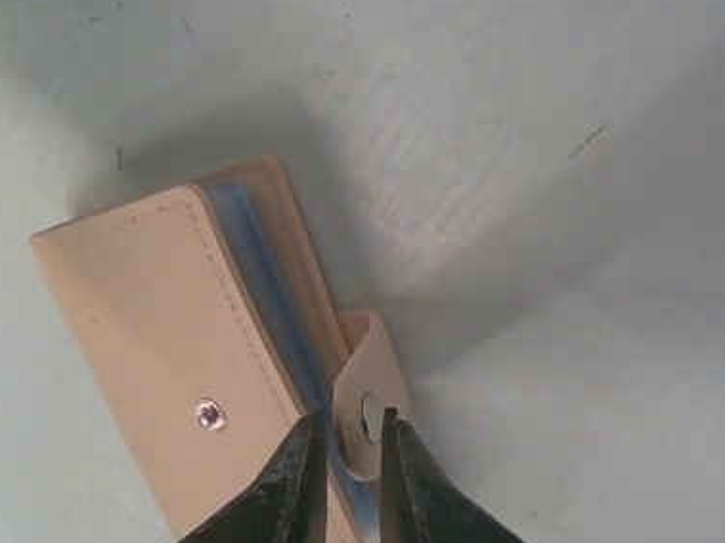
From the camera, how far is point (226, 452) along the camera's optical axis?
0.644 feet

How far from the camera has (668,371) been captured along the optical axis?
0.550 ft

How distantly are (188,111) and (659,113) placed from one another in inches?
4.12

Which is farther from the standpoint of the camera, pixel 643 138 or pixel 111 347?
pixel 111 347

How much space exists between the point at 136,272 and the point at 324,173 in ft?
0.16

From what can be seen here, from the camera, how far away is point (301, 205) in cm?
19.2

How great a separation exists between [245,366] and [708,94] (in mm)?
106

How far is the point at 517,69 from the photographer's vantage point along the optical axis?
6.25 inches

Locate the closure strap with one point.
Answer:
[370,392]

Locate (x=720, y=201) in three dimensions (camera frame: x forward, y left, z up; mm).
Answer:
(151, -65, 13)

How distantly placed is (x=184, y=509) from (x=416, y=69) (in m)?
0.13

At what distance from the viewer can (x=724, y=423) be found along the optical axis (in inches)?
6.55

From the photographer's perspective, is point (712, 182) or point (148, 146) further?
point (148, 146)

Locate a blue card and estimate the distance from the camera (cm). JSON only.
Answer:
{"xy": [280, 291], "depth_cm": 18.4}

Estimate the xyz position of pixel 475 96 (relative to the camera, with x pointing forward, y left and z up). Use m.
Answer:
(0.164, -0.022, 0.034)

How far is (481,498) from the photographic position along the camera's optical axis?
201 mm

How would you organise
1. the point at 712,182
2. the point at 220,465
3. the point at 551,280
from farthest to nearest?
1. the point at 220,465
2. the point at 551,280
3. the point at 712,182

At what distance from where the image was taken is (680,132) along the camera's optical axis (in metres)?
0.15

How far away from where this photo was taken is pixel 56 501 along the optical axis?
0.938 ft
